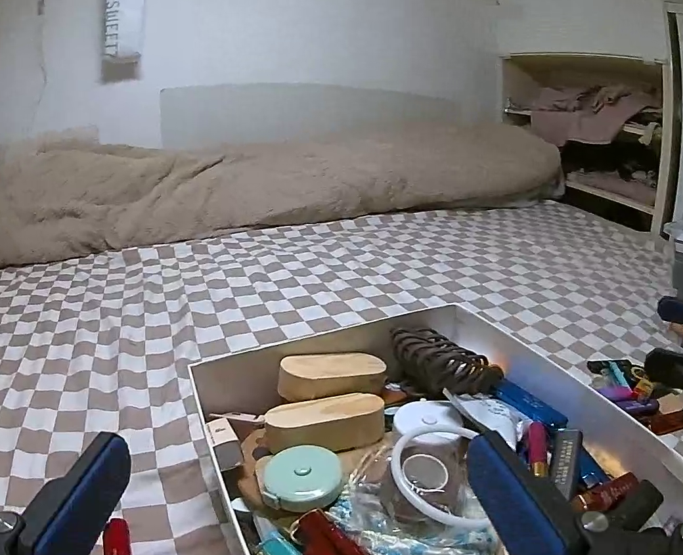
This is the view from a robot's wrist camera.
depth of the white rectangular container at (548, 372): 294 millimetres
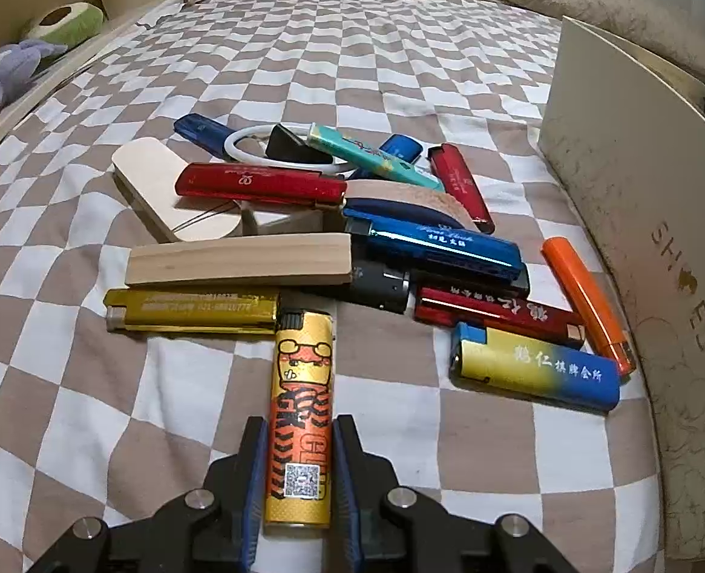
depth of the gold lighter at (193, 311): 136 millimetres
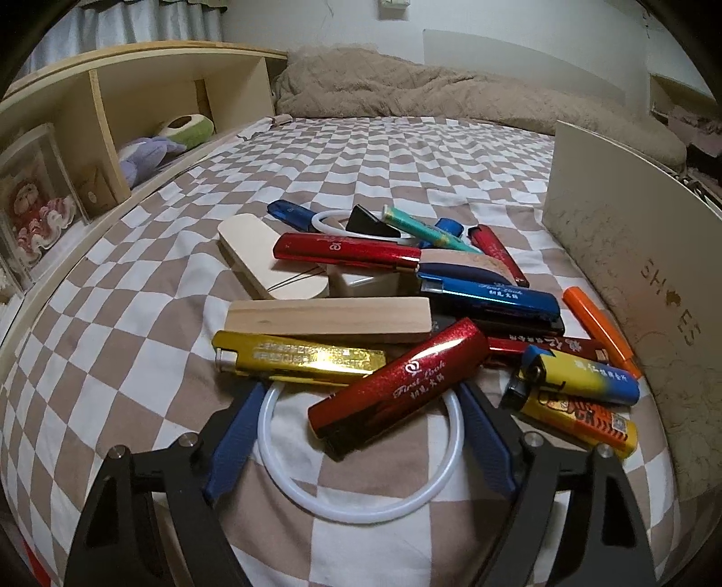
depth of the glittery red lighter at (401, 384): 96 millimetres
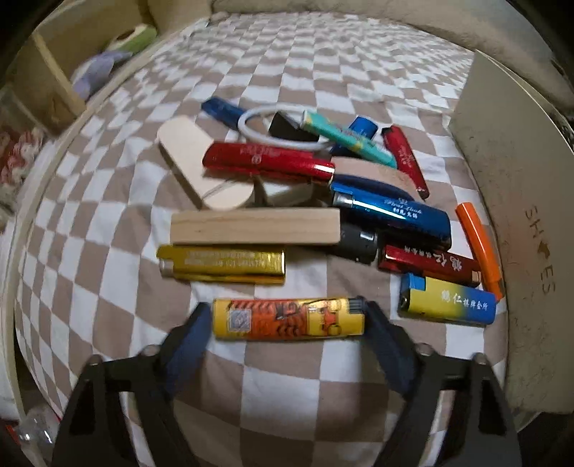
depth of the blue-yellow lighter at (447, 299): 100 millimetres
